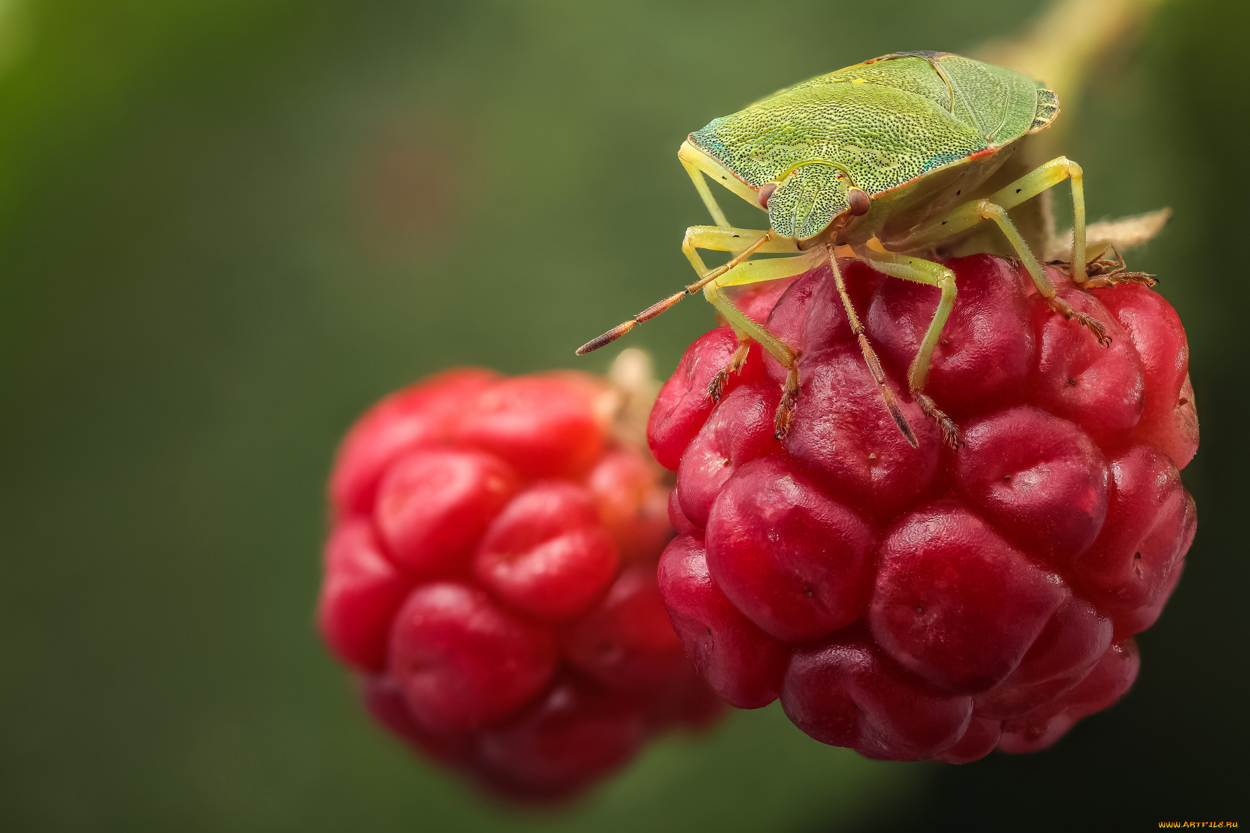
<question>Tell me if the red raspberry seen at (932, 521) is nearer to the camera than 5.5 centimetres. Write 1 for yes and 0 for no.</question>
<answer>1</answer>
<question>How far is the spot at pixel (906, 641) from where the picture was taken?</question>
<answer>3.0 centimetres</answer>
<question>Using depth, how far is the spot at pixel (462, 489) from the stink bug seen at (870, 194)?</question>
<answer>2.1 centimetres</answer>
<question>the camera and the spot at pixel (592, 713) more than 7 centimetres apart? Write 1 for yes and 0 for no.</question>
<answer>0</answer>
